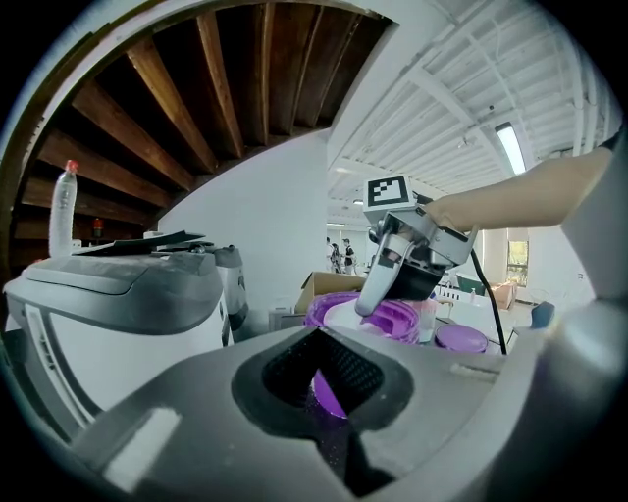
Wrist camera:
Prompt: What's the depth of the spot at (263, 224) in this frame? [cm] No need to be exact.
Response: ~132 centimeters

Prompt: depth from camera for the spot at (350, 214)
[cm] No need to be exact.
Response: ~417 centimeters

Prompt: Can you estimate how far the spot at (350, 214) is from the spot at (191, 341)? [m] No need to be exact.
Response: ~4.36 meters

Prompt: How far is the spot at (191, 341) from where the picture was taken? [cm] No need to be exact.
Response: ~19 centimeters

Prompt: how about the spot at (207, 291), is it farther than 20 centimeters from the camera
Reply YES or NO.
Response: YES

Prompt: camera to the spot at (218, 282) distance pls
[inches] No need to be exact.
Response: ~16 inches

